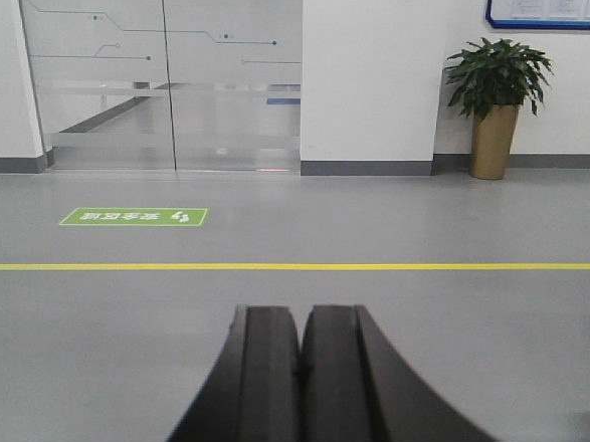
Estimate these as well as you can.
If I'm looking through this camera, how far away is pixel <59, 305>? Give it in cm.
188.3
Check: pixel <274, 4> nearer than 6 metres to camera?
yep
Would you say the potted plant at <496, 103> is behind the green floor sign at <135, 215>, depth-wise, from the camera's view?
yep
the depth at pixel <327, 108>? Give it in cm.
337.4
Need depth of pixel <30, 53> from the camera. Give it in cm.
325.3
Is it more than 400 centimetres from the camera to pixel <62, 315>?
nope
